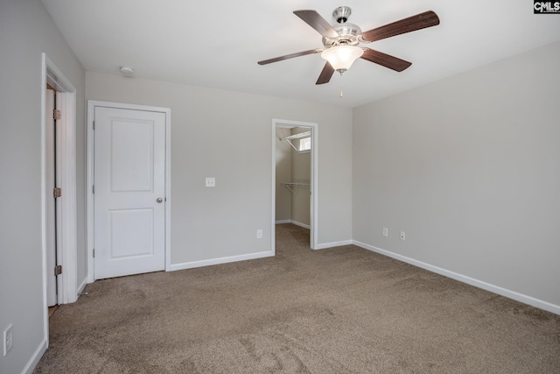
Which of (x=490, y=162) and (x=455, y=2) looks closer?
(x=455, y=2)

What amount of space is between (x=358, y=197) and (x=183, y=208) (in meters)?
2.85

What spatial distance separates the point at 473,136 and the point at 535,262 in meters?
1.37

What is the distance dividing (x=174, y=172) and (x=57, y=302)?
1737 millimetres

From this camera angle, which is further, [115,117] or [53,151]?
[115,117]

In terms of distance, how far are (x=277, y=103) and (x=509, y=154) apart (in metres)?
2.87

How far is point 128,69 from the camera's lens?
116 inches

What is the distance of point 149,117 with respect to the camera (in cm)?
332

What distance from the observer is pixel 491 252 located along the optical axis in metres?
2.86

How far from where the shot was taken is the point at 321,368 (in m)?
1.71

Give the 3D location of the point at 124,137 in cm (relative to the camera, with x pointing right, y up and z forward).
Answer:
(-185, 59, 321)

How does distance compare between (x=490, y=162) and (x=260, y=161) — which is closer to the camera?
(x=490, y=162)

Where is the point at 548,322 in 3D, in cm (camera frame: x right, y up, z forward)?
(223, -113, 224)

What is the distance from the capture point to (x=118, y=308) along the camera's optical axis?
2.48m

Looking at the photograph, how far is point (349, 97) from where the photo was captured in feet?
13.4

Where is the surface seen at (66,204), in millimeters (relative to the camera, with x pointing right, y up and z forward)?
(-2019, -166, 2553)

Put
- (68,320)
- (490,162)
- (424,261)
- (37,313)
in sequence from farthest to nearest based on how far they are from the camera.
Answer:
(424,261) > (490,162) > (68,320) > (37,313)

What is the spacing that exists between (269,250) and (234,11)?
3.11 m

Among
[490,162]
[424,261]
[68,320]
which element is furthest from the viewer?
[424,261]

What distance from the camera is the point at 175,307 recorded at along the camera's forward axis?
251 centimetres

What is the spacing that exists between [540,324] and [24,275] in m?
3.76

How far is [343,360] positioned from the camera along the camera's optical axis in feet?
5.86

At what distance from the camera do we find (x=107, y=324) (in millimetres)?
2217
